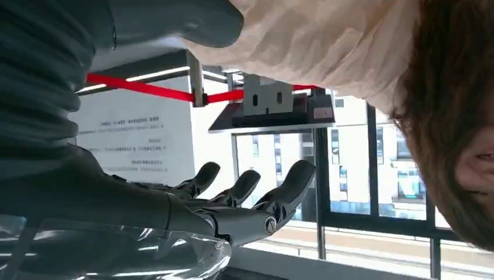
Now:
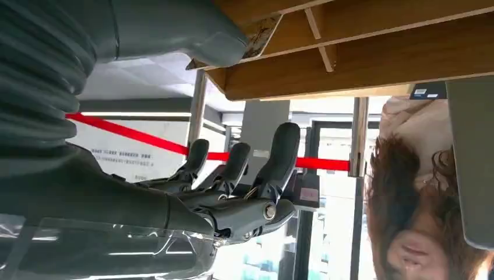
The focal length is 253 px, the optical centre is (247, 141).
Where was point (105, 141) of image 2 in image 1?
[113, 111]
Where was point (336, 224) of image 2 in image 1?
[352, 151]
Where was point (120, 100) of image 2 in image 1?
[116, 67]
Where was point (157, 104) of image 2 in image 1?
[153, 64]
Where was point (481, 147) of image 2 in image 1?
out of view
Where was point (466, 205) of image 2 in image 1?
out of view
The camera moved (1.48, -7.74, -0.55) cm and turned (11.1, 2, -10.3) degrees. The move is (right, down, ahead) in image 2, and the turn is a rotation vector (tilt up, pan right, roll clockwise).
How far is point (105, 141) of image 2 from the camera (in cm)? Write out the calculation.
Same point in image 1: (113, 111)
Lens distortion: small
Corrected for the turn = (113, 111) rotated by (-11.1, -2, 10.3) degrees = (107, 135)
Shift in y = 135 - 141 = -6 px, too small to triangulate
Estimated depth ≈ 360.0 cm
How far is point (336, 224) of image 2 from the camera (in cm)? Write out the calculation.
Same point in image 1: (352, 151)
Lens distortion: small
Corrected for the turn = (352, 151) rotated by (-11.1, -2, 10.3) degrees = (337, 219)
Shift in y = 219 - 224 = -5 px, too small to triangulate
Estimated depth ≈ 310.7 cm
